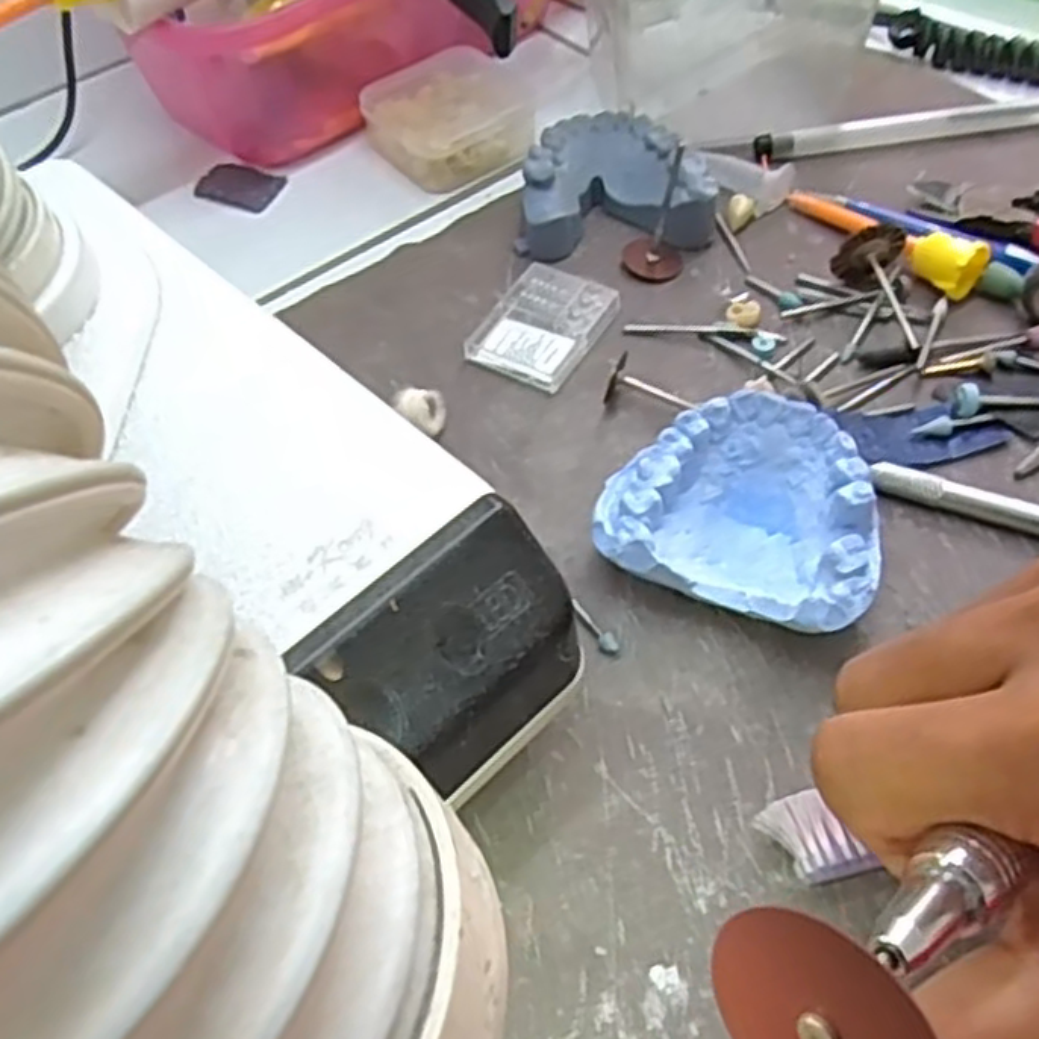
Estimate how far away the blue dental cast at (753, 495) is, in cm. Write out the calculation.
Opposite edges: (592, 513), (879, 515)
Real size ≈ 7.5 cm
Size in pixels = √((879 - 592)² + (515 - 513)²) = 287 px
Focal length ≈ 980 px
Distance = focal length · real size / size in pixels = 980 · 7.5 / 287 = 25.6 cm
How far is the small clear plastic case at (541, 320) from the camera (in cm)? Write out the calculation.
Opposite edges: (465, 358), (618, 293)
Real size ≈ 5.4 cm
Size in pixels = √((618 - 465)² + (358 - 293)²) = 166 px
Distance = focal length · real size / size in pixels = 980 · 5.4 / 166 = 31.9 cm
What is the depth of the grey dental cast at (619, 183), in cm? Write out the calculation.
Opposite edges: (522, 187), (718, 186)
Real size ≈ 6.9 cm
Size in pixels = √((718 - 522)² + (187 - 186)²) = 196 px
Distance = focal length · real size / size in pixels = 980 · 6.9 / 196 = 34.5 cm
